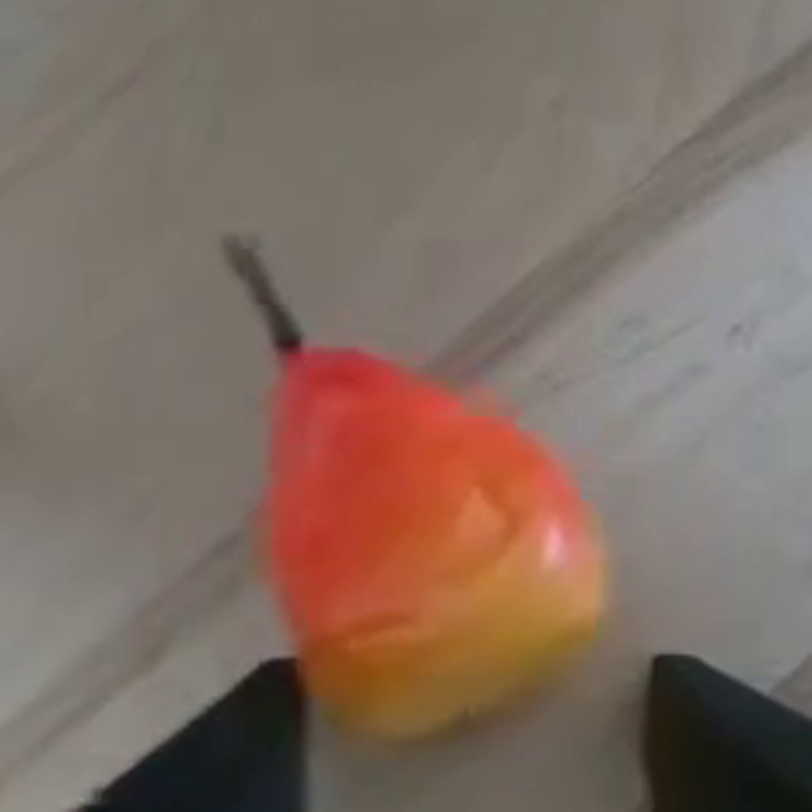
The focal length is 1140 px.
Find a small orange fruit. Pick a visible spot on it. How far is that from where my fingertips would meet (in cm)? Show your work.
Where the fingertips would meet: pixel (470, 697), depth ~ 11.0 cm
Small orange fruit: pixel (425, 540), depth ~ 10.0 cm
Ahead = object depth - fingertip depth = 10.0 - 11.0 = -1.0 cm
Right of the fingertips ~ -0.5 cm
Down from the fingertips ~ -1.5 cm
Distance = sqrt(ahead**2 + right**2 + down**2) = sqrt((-1.0)**2 + (-0.5)**2 + (-1.5)**2) = 1.9 cm
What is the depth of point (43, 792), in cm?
12.2
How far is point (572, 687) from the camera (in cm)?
11.6
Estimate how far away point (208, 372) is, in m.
0.126
